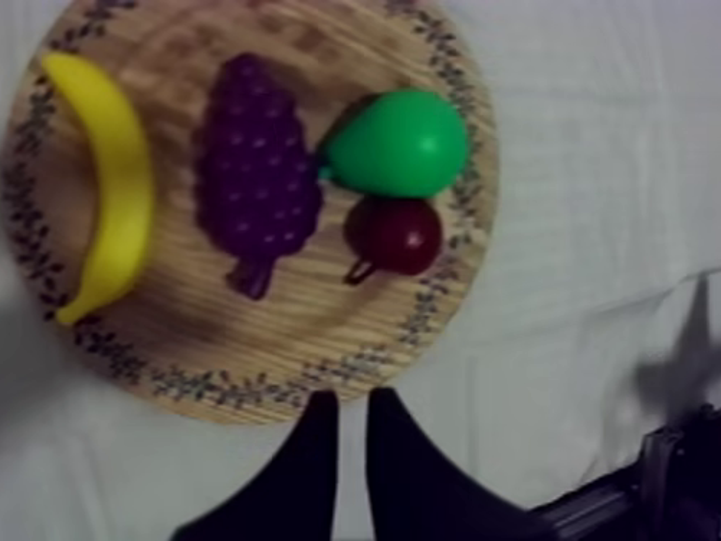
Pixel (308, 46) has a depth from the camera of 34.1 centimeters.
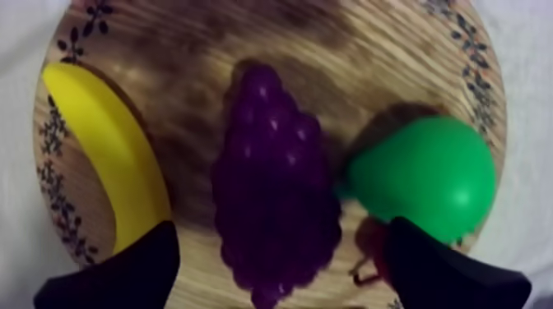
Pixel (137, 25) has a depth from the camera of 15.5 centimeters.
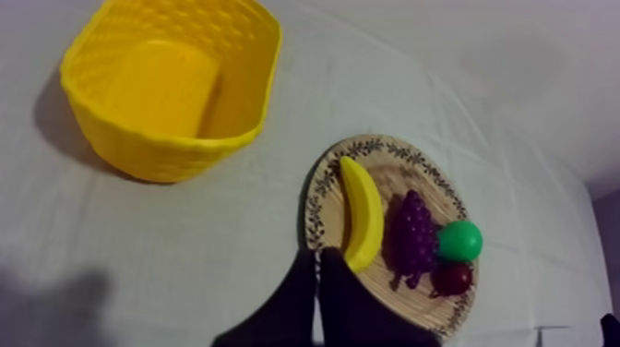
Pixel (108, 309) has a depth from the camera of 27.7 centimeters.
